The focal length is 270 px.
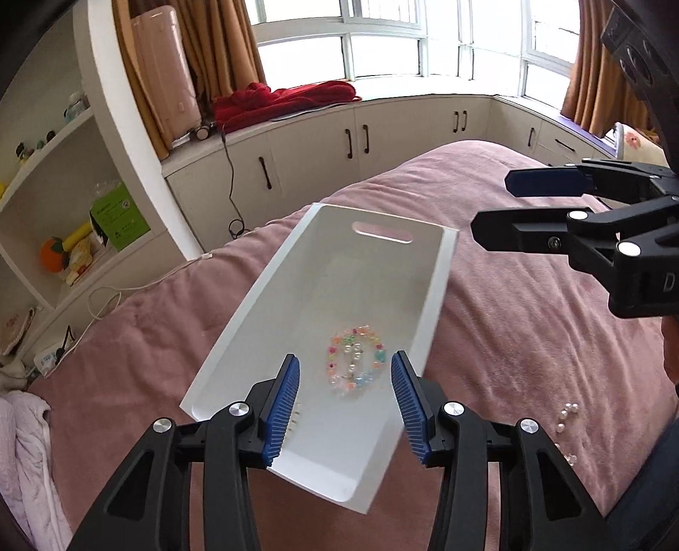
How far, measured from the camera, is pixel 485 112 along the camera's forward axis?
1208 millimetres

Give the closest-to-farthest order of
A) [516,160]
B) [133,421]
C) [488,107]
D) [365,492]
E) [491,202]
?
[365,492] < [133,421] < [491,202] < [516,160] < [488,107]

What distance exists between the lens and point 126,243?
407 mm

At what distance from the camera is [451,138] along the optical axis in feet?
3.950

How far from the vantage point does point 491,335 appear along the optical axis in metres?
0.287

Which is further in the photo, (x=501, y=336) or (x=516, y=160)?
(x=516, y=160)

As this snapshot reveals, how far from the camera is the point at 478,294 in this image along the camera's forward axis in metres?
0.326

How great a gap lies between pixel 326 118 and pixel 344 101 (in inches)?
4.08

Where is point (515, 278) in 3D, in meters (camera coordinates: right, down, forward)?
(0.262, 0.000, 0.332)

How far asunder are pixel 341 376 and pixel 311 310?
0.100 metres

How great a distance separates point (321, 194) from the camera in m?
1.027

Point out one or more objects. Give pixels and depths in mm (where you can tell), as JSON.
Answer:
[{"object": "white tray", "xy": [254, 298], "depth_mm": 253}, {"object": "colourful bead bracelet", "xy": [356, 367]}]

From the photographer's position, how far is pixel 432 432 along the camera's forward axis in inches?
2.47

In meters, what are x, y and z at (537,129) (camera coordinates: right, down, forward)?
(1.114, -0.863, 1.010)

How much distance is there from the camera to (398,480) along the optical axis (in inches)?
7.97

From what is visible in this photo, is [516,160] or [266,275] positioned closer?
[266,275]

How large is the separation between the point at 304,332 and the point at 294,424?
0.117 meters

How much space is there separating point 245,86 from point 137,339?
1.011m
